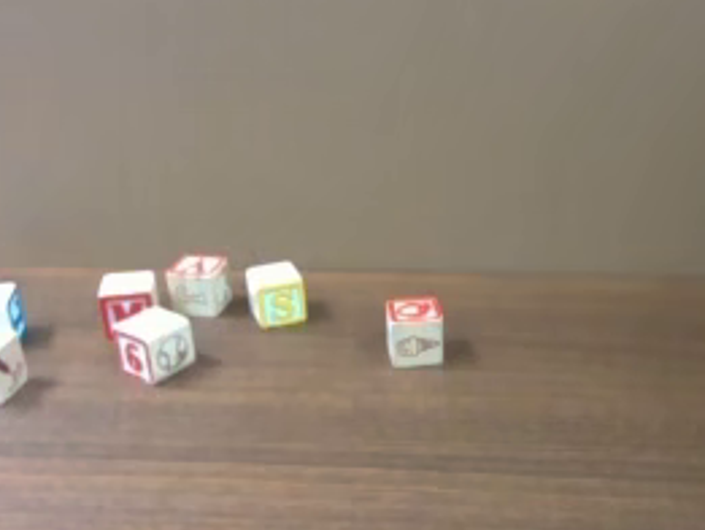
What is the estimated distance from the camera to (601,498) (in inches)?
15.16

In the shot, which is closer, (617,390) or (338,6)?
(617,390)

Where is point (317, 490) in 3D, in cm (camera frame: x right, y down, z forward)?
(-1.4, 10.4, 41.0)

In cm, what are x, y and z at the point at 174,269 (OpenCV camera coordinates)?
(-10.7, 0.3, 57.8)

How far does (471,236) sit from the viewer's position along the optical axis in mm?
625

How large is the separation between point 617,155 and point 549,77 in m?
0.071

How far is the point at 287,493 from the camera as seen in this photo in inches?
16.15

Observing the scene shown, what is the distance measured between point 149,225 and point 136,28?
0.139 meters

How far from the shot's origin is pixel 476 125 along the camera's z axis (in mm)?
591

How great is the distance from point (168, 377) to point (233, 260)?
0.164 meters

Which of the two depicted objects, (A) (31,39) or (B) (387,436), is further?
(A) (31,39)

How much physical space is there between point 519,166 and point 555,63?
0.074 m

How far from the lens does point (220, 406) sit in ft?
1.581

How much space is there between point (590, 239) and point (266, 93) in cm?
24.3

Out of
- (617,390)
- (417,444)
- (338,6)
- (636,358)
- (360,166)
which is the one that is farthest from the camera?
(360,166)

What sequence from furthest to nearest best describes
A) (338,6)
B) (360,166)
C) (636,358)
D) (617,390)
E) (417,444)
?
(360,166), (338,6), (636,358), (617,390), (417,444)

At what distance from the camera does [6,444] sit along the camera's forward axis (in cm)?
46.5

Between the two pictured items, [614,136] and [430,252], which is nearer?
[614,136]

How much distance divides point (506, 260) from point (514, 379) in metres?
0.159

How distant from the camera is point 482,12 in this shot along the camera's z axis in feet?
1.834

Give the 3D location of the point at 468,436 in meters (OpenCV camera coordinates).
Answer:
(0.060, 0.087, 0.439)

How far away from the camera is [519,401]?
0.465 metres

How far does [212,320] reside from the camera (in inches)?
22.79
